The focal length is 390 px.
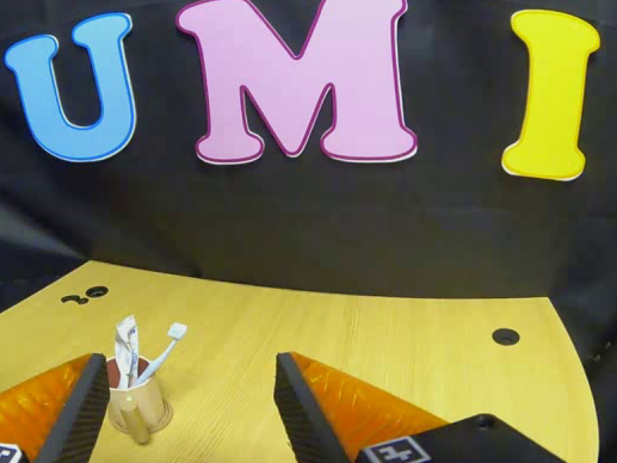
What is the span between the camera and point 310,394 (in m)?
0.118

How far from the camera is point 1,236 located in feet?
2.634

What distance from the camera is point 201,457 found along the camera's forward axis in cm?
38.5

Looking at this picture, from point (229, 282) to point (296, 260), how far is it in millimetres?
174

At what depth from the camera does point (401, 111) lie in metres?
0.562

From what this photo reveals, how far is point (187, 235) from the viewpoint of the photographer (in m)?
0.756

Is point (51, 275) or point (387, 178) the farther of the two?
point (51, 275)

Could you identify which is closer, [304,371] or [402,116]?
[304,371]

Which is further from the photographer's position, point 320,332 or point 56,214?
point 56,214

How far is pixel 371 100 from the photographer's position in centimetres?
56.0

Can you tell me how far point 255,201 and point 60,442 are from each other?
628mm

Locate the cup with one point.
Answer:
[136, 407]

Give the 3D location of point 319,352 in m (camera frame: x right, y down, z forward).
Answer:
(0.028, 0.224, 0.609)

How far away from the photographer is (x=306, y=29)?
0.509 metres

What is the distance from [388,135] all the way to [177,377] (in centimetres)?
53.7

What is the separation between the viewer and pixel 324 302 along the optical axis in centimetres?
76.6

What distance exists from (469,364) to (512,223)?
280 mm

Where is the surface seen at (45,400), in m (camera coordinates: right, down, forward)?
(-0.075, 0.064, 0.089)
